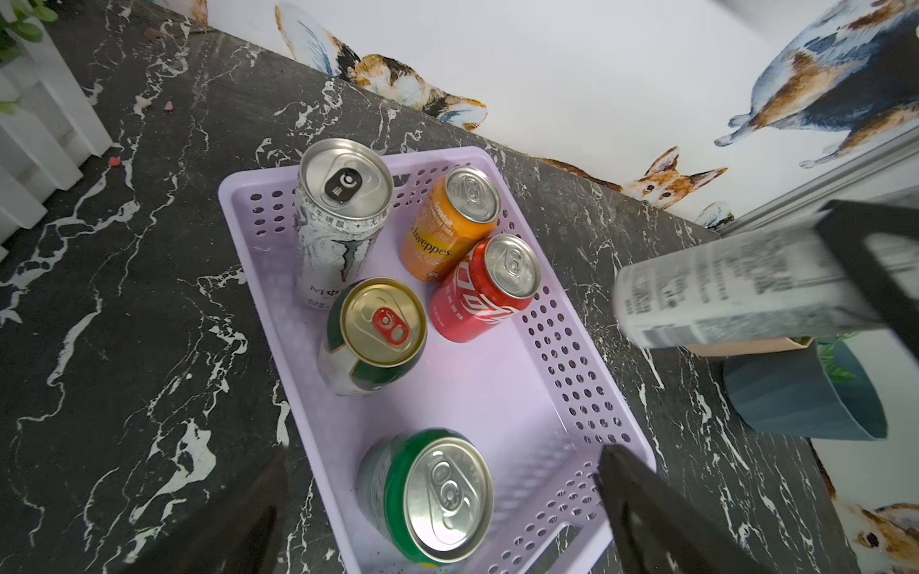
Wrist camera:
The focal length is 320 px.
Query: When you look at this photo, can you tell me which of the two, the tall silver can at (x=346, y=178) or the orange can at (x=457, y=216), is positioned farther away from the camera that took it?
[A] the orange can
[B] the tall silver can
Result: A
